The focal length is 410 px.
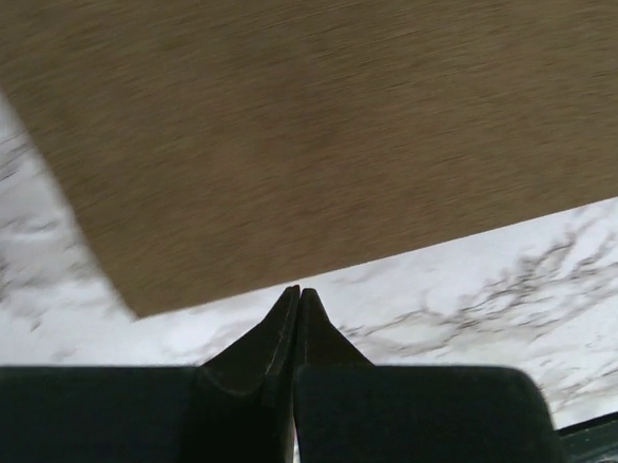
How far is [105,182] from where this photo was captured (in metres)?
0.19

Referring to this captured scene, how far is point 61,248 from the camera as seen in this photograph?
0.684ft

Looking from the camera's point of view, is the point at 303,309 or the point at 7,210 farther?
the point at 7,210

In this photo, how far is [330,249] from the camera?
222 millimetres

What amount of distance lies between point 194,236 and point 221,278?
3.0 centimetres

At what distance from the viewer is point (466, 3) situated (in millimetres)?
163

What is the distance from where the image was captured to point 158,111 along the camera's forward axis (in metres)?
0.17

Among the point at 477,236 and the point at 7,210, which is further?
the point at 477,236

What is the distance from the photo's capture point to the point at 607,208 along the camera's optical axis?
0.23 m

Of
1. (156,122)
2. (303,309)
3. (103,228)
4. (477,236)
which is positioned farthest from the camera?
(477,236)

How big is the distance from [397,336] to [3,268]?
0.23 meters

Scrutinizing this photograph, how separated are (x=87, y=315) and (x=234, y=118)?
145mm

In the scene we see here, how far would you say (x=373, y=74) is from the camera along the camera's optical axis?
0.17 meters

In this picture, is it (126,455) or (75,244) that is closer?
(126,455)

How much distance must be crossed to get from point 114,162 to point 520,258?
8.81 inches

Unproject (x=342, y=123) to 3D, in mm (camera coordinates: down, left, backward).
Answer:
(-48, -15, -185)

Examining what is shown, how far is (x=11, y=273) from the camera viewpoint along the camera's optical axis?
0.21 meters

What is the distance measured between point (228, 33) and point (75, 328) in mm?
185

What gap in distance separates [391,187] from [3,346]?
0.784ft

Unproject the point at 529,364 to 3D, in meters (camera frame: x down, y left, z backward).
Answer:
(0.100, -0.166, -0.301)

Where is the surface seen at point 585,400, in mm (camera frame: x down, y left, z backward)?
(144, -236, -337)

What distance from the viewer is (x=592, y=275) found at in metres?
0.26

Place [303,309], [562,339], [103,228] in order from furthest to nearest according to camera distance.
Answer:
[562,339]
[103,228]
[303,309]
